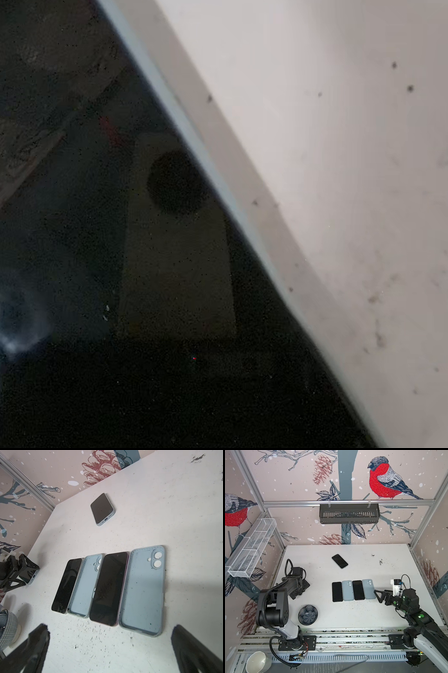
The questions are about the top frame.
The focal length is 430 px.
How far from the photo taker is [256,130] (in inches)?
3.59

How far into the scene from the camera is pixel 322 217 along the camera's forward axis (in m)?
0.094

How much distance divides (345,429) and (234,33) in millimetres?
81

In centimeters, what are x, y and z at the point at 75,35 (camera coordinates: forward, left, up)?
(8.4, 2.9, 3.3)

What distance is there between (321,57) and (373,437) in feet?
0.256

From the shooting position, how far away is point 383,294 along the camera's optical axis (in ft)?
0.317

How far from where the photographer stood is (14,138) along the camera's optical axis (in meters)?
0.083

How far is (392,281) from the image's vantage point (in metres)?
0.097

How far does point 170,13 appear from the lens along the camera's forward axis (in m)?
0.088

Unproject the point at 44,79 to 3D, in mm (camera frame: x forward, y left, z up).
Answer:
(83, 35, 26)

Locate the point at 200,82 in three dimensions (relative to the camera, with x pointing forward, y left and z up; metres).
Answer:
(0.089, 0.005, 0.026)

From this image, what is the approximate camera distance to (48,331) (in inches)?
3.31

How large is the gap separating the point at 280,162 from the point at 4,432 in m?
0.077

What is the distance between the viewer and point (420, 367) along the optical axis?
0.099 metres

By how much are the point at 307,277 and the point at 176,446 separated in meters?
0.044

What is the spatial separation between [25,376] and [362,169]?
0.080 meters

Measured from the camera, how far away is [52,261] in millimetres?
84

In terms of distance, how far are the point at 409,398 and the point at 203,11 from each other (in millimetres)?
89
